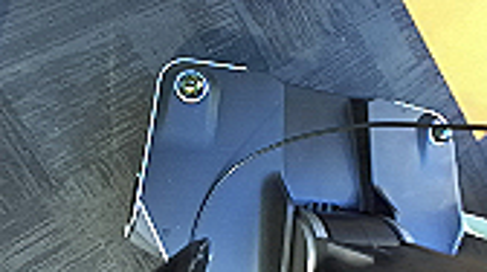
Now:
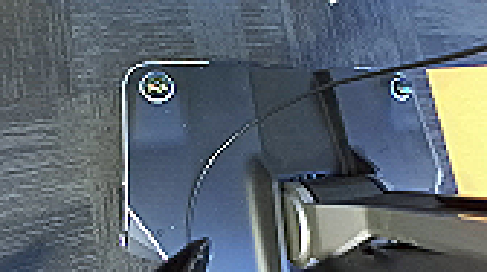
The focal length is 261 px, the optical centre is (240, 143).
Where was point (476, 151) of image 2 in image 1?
[474, 67]
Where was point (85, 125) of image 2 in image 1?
[84, 210]
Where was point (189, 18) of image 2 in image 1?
[137, 51]
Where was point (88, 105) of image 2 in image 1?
[77, 190]
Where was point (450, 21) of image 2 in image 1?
out of view
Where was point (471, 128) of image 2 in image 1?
[463, 45]
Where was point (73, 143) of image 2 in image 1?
[81, 231]
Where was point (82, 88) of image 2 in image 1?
[63, 175]
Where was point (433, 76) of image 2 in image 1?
[410, 1]
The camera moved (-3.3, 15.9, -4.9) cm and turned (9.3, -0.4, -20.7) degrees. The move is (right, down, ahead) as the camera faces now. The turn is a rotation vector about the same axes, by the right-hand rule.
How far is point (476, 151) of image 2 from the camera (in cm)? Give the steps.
In image 1: (474, 67)
Lens distortion: small
With the camera's turn undone = (474, 67) rotated by (-9.3, 0.4, 20.7) degrees = (480, 197)
Parallax in y = 197 - 151 = 46 px
Pixels from centre = 197 - 143 = 54 px
Depth = (focal length × move down - pixels from centre × move ahead) / parallax = (261 × 15.9 - 54 × (-4.9)) / 46 = (4149.9 - (-264.6)) / 46 = 4414.5 / 46 = 96.0 cm
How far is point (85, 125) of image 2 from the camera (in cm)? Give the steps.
In image 1: (84, 210)
Lens distortion: small
With the camera's turn undone = (84, 210) rotated by (-9.3, 0.4, 20.7) degrees = (59, 193)
Parallax in y = 193 - 125 = 68 px
Pixels from centre = 193 - 143 = 50 px
Depth = (focal length × move down - pixels from centre × move ahead) / parallax = (261 × 15.9 - 50 × (-4.9)) / 68 = (4149.9 - (-245)) / 68 = 4394.9 / 68 = 64.6 cm
